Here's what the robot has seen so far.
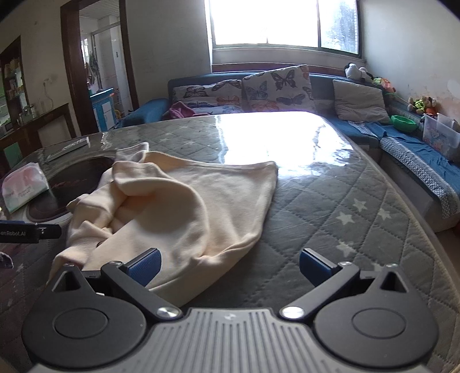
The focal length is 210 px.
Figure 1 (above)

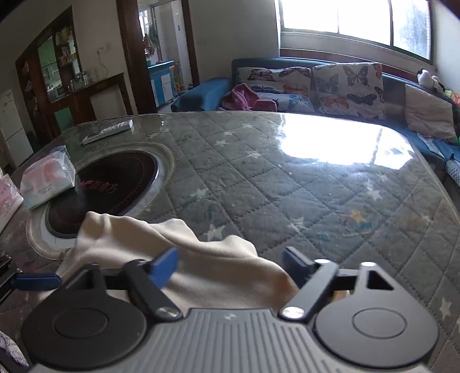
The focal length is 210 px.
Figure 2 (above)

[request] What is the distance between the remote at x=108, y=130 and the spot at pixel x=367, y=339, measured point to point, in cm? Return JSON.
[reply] {"estimate_cm": 63.6}
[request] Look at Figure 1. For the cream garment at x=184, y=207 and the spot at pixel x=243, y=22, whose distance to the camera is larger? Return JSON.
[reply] {"estimate": "spot at pixel x=243, y=22"}
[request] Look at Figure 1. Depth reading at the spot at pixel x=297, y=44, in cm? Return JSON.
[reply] {"estimate_cm": 215.5}
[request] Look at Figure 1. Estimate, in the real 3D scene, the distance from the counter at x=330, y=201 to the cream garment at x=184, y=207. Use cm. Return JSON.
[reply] {"estimate_cm": 18.0}
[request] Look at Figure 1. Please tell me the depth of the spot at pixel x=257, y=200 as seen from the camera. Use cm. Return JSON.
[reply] {"estimate_cm": 25.0}
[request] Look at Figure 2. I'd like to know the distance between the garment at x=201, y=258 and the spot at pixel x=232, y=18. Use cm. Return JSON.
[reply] {"estimate_cm": 204.8}
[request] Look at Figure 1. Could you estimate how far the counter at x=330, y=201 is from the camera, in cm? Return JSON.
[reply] {"estimate_cm": 25.3}
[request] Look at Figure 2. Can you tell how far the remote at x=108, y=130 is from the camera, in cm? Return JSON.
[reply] {"estimate_cm": 50.0}
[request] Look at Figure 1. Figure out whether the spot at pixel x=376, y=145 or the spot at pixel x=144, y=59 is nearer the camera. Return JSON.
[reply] {"estimate": "spot at pixel x=376, y=145"}
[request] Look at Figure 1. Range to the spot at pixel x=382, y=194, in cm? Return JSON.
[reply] {"estimate_cm": 25.6}
